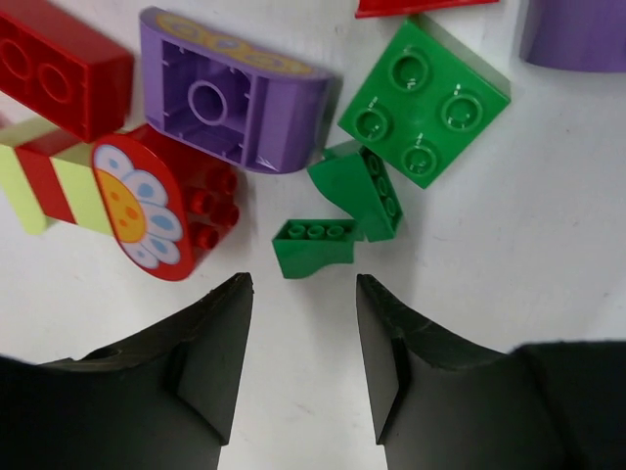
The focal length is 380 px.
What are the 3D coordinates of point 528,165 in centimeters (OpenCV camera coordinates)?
(6.3, -2.2, 11.2)

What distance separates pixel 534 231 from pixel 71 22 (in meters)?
0.172

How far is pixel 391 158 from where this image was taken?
10.6cm

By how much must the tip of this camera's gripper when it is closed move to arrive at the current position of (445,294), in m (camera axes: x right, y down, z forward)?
(0.057, 0.005, 0.000)

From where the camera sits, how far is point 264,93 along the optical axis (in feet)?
0.350

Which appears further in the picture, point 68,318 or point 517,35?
point 68,318

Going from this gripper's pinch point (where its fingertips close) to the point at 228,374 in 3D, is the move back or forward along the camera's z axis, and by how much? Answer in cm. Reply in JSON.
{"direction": "back", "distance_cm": 3.6}

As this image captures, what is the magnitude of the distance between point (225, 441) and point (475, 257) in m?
0.102

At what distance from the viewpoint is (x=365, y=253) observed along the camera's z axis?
152mm

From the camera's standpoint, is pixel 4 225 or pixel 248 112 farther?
pixel 4 225

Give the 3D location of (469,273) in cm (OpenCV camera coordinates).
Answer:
(5.6, 1.2, 14.1)

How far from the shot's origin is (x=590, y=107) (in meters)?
0.098

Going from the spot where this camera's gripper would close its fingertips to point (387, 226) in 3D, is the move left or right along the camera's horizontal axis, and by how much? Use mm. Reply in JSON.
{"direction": "right", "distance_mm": 29}

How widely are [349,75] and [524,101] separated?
0.050 metres

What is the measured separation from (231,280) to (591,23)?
4.65 inches

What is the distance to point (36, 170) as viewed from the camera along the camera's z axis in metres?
0.147

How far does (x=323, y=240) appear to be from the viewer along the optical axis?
0.144 meters

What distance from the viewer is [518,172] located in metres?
0.114

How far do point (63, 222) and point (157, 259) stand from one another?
0.353 feet

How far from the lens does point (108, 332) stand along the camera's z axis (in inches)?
11.08

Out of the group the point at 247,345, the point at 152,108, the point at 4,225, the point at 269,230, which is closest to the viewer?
the point at 152,108

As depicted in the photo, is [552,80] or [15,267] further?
[15,267]

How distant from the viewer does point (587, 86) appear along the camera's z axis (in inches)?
3.77

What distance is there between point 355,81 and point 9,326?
0.401m

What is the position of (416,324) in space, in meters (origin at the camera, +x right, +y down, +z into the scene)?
(0.024, 0.020, 0.092)

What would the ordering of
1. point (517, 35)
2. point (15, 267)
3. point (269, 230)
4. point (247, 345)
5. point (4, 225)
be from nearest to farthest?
point (517, 35)
point (269, 230)
point (247, 345)
point (4, 225)
point (15, 267)

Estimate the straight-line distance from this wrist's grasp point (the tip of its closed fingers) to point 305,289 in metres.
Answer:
0.028
